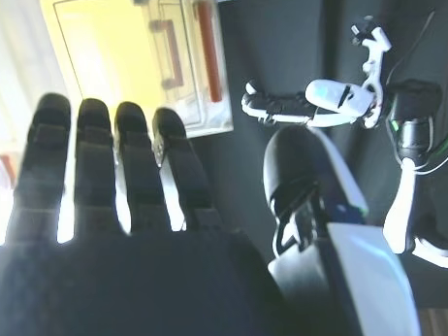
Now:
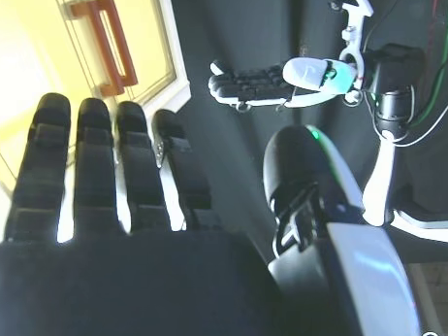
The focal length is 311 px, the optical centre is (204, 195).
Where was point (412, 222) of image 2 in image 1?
[433, 250]
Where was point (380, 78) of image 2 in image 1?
[398, 107]
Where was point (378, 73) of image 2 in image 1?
[396, 102]
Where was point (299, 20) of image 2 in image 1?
[332, 60]
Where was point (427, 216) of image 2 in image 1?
out of view
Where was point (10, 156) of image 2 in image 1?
hidden
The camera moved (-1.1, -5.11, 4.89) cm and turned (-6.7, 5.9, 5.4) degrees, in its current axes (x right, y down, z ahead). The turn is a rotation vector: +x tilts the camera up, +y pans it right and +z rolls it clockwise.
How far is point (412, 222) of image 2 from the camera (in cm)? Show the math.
Match in image 1: (433, 250)
Lens distortion: too large to triangulate
Depth by eye ≈ 52.0 cm
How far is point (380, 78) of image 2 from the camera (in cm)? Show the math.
Match in image 1: (398, 107)
Lens distortion: too large to triangulate
Depth by eye ≈ 40.5 cm
